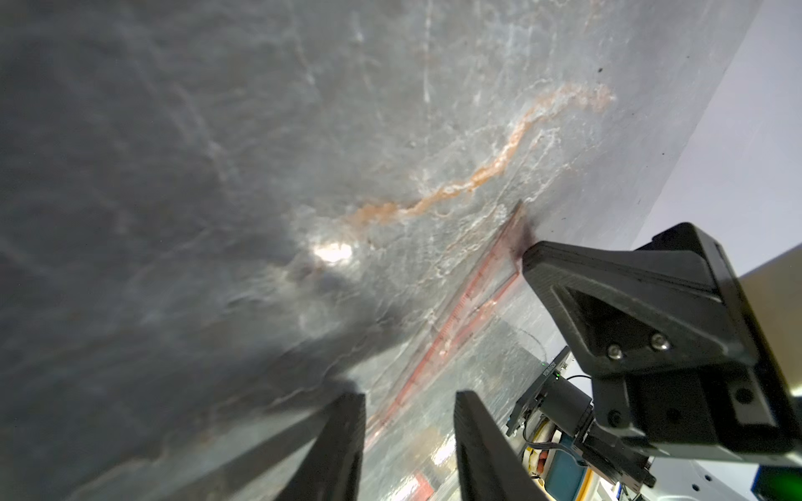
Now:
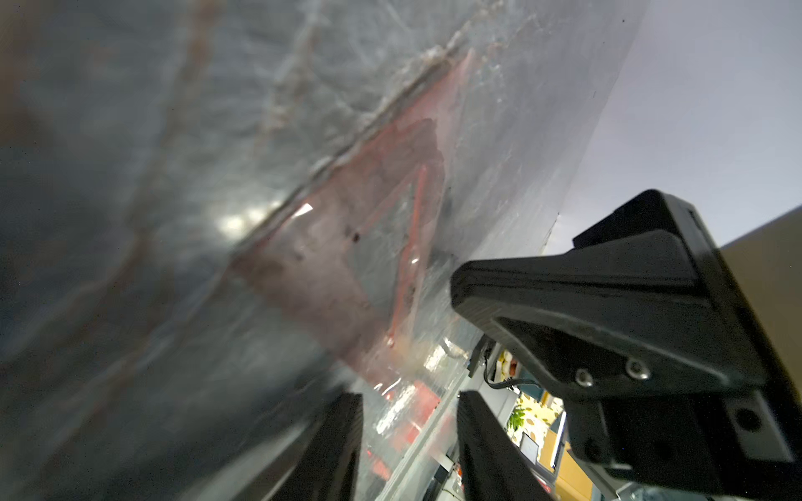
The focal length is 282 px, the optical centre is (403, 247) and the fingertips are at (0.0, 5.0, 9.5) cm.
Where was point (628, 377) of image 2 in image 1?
[651, 348]
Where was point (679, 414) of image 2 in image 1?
[689, 390]
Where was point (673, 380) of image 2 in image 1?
[686, 349]
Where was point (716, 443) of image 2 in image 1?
[716, 413]
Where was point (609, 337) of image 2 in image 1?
[640, 307]
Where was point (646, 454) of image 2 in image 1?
[658, 419]
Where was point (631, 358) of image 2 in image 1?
[655, 332]
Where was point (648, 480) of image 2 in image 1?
[658, 438]
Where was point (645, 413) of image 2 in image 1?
[661, 389]
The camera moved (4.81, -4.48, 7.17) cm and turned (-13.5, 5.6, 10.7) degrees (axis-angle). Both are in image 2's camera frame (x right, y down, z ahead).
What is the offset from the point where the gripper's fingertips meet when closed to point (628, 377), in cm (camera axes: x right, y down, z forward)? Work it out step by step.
Match in image 1: (651, 348)
Lens distortion: small
Without the rotation = (651, 348) rotated by (13.5, -5.6, -10.7) degrees = (606, 234)
Disparity in y = 234 - 377 = -143 px
Pixels from centre = 234 - 247 = -13 px
Depth = (focal length * move down - pixels from centre * move ahead) / disparity = (282 * (-4.48) - (-13) * 7.17) / (-143) = (-1263.36 - (-93.21)) / (-143) = -1170.15 / (-143) = 8.2 cm
Right of the camera: about 6.6 cm
Down from the camera: about 3.6 cm
Offset = (right, down, depth) - fingertips = (6.6, 3.6, 8.2) - (0.0, 5.0, 9.5) = (6.6, -1.4, -1.3) cm
Between the fingers? no
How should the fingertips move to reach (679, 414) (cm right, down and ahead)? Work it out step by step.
Match in image 1: (689, 390)
Lens distortion: small
Without the rotation = (689, 390) rotated by (13.5, -5.6, -10.7) degrees = (636, 262)
Disparity in y = 262 - 414 = -152 px
Pixels from centre = 262 - 247 = 15 px
Depth = (focal length * move down - pixels from centre * move ahead) / disparity = (282 * (-4.48) - 15 * 7.17) / (-152) = (-1263.36 - 107.55) / (-152) = -1370.91 / (-152) = 9.0 cm
Right of the camera: about 8.9 cm
Down from the camera: about 5.1 cm
Offset = (right, down, depth) - fingertips = (8.9, 5.1, 9.0) - (0.0, 5.0, 9.5) = (8.9, 0.1, -0.5) cm
Between the fingers? no
